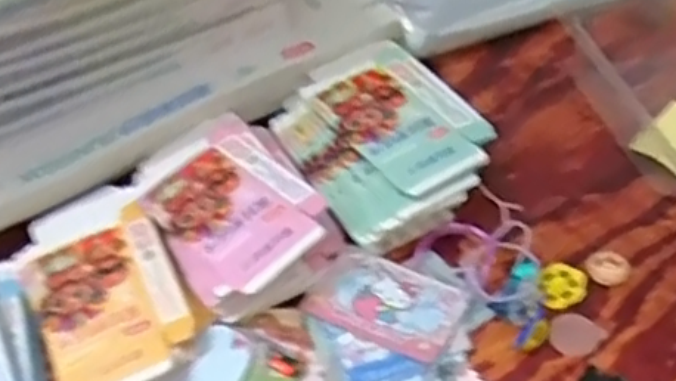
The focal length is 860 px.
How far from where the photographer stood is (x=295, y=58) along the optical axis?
0.637m

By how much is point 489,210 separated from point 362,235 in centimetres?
9.3

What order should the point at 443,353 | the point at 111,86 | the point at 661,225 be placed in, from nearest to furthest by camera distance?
1. the point at 443,353
2. the point at 661,225
3. the point at 111,86

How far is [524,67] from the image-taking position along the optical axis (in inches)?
26.62

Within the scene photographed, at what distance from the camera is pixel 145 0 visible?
21.54 inches

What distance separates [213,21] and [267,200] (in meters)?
0.150

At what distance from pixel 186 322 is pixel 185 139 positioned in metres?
0.147

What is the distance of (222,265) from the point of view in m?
0.519

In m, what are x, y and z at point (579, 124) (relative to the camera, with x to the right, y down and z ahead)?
(0.174, -0.047, 0.631)

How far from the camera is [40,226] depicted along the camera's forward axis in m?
0.569

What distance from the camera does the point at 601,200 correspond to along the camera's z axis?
579mm

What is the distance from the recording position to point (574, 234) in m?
0.562

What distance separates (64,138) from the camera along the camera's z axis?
59.7 centimetres

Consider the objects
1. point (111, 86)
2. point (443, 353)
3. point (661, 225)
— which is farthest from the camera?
point (111, 86)

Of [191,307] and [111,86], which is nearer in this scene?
[191,307]

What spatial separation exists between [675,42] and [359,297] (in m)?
0.343

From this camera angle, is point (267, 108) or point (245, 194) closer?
point (245, 194)

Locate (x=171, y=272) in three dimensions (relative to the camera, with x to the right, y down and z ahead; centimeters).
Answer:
(-10.4, 5.1, 53.4)

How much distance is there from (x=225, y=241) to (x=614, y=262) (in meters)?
0.243

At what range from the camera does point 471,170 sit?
561mm

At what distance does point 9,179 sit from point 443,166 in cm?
28.8

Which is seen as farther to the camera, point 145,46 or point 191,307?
point 145,46

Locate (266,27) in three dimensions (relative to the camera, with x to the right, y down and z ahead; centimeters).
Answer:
(-5.2, -11.9, 63.4)
